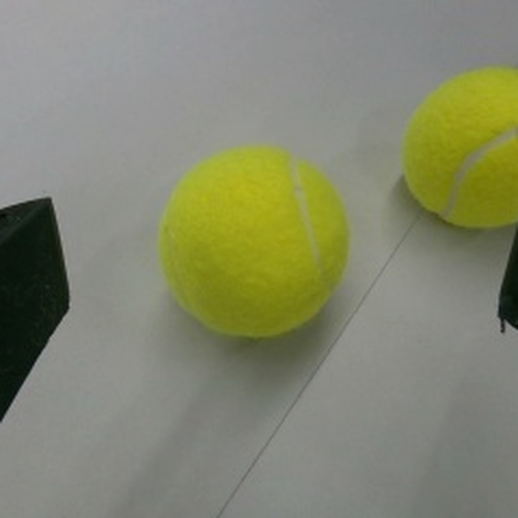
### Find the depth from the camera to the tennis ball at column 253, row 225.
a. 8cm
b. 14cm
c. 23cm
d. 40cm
b

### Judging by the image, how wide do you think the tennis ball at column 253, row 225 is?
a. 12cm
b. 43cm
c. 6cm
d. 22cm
c

